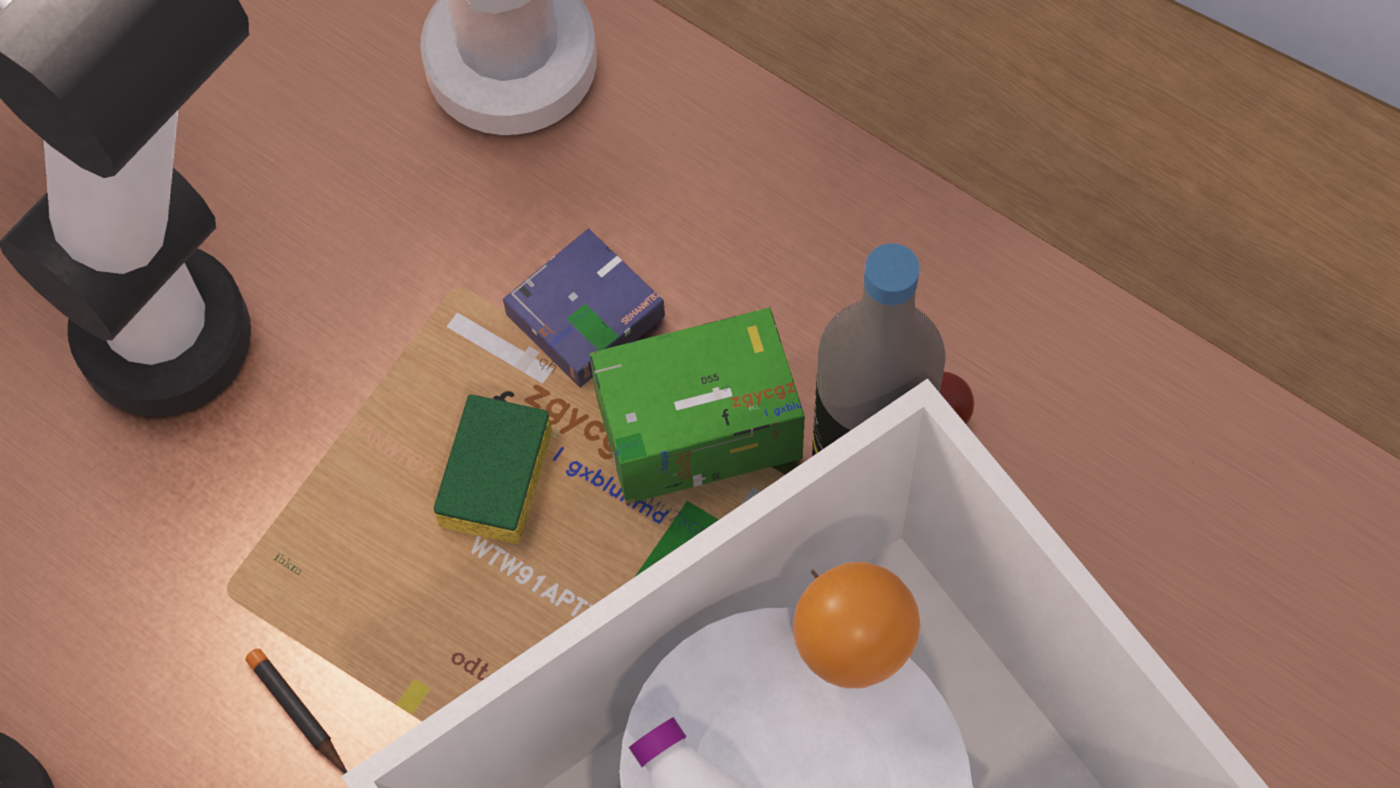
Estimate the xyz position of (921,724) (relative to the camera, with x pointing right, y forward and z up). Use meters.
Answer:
(0.129, 1.350, -0.193)

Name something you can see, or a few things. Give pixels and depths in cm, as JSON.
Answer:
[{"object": "sponge", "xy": [493, 469], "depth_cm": 152.3}]

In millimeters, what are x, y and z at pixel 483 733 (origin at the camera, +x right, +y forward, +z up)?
(-122, 1302, -191)

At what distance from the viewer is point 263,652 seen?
1.50m

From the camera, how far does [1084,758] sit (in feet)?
4.78

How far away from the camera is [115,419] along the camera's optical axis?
1.58m

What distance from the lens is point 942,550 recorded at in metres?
1.46

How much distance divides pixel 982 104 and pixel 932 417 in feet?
4.17

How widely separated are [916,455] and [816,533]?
77mm

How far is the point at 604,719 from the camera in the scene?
56.36 inches

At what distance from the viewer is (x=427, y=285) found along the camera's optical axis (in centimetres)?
161.6

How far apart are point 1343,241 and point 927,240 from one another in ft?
3.26

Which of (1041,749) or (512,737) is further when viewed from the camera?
(1041,749)

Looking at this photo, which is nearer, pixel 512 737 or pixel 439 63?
pixel 512 737

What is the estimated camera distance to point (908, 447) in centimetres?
137.6

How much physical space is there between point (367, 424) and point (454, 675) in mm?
190

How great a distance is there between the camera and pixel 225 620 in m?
1.52

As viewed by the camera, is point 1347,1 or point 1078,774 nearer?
point 1078,774
